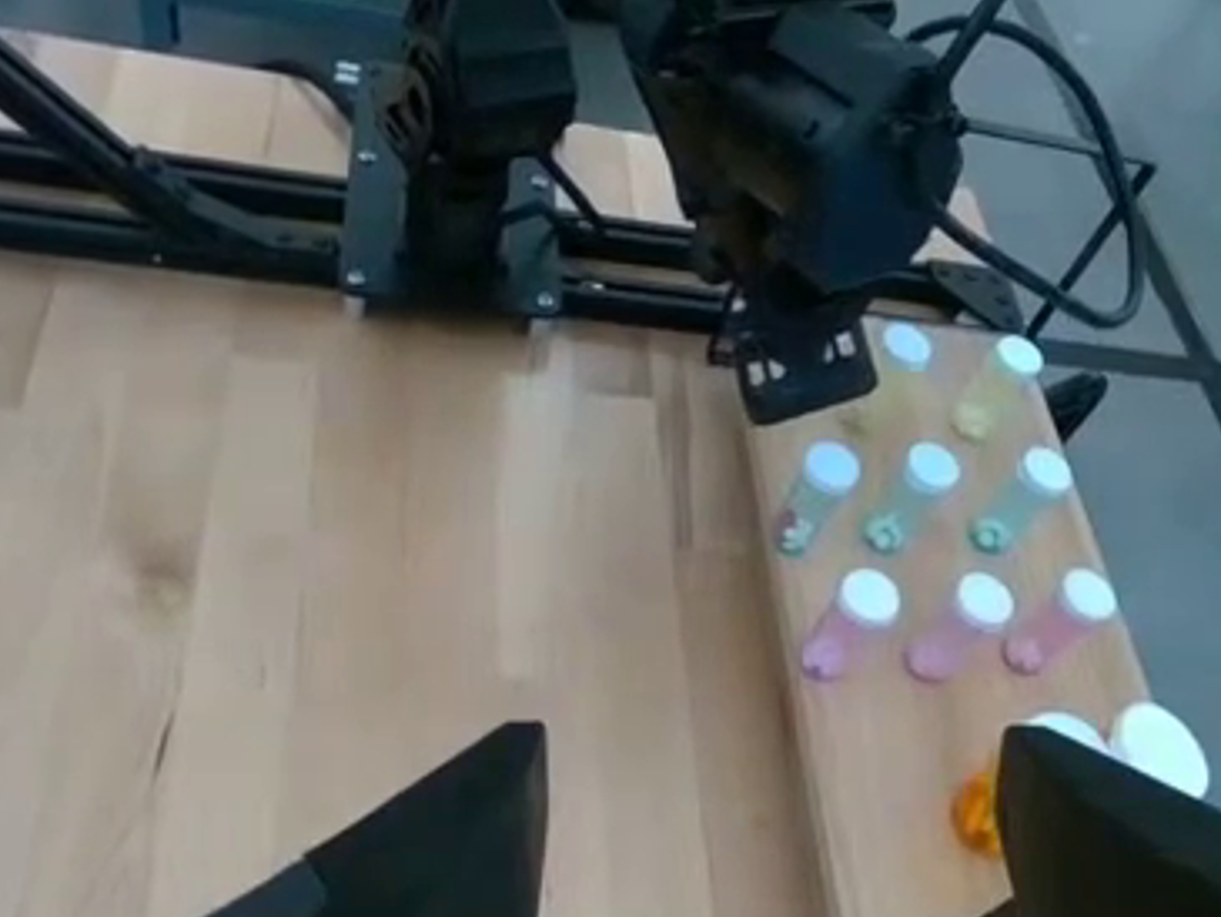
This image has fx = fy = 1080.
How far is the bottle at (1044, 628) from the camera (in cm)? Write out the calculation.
Physical size ≈ 6.4 cm
Opposite edges: (1004, 659), (1106, 582)
Size in pixels = √((1106 − 1004)² + (659 − 582)²) = 128 px
Depth = focal length × physical size ÷ size in pixels = 1080 × 6.4 ÷ 128 = 54.0 cm
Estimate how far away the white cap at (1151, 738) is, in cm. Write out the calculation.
Physical size ≈ 4.1 cm
Opposite edges: (1119, 723), (1206, 766)
Size in pixels = √((1206 − 1119)² + (766 − 723)²) = 97 px
Depth = focal length × physical size ÷ size in pixels = 1080 × 4.1 ÷ 97 = 45.6 cm
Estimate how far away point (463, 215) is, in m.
0.596
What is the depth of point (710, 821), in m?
0.512
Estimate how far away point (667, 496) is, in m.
0.610
